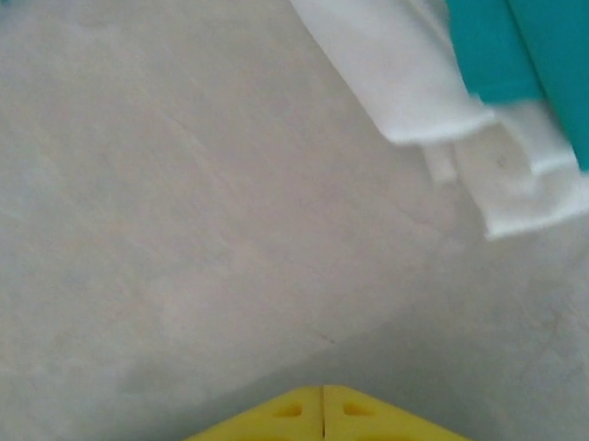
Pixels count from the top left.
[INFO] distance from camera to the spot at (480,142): 13.1 cm
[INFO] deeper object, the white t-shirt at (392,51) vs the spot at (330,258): the spot at (330,258)
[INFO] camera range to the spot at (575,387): 13.6 cm
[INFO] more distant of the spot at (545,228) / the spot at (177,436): the spot at (177,436)
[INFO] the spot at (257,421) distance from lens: 7.4 cm
